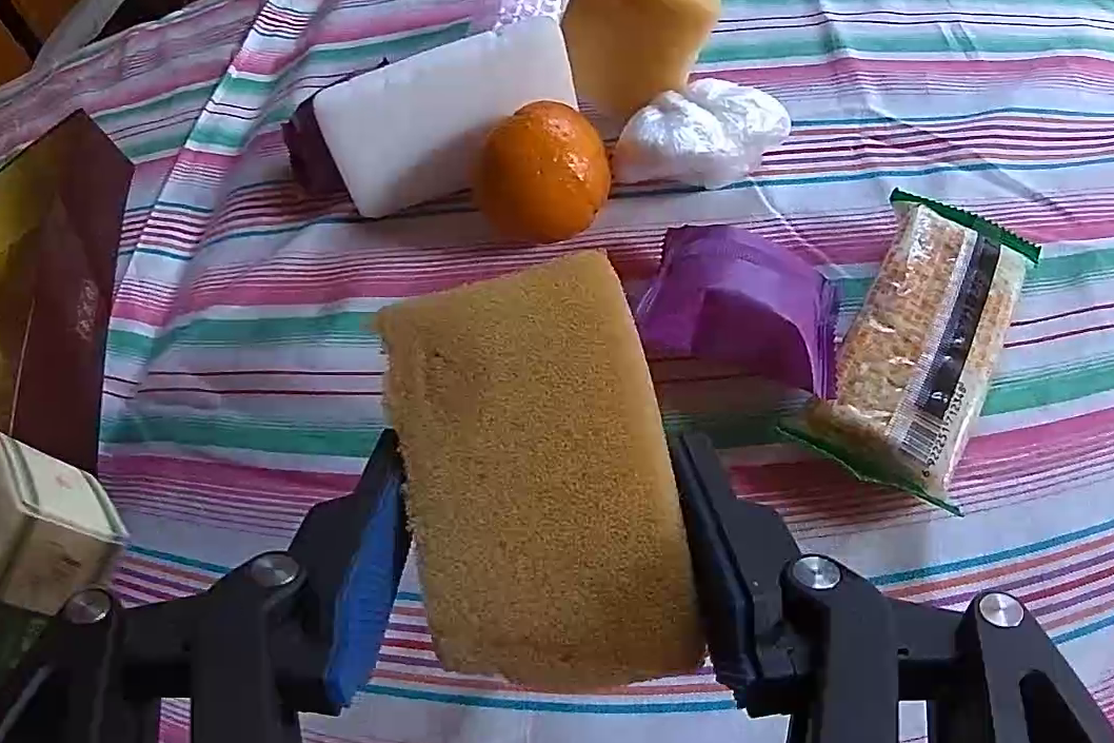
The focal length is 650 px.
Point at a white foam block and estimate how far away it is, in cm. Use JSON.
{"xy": [406, 125], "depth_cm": 23.7}
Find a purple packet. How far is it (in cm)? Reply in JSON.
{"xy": [729, 296], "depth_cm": 17.9}
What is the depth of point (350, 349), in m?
0.234
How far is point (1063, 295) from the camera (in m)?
0.182
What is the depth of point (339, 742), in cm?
15.2
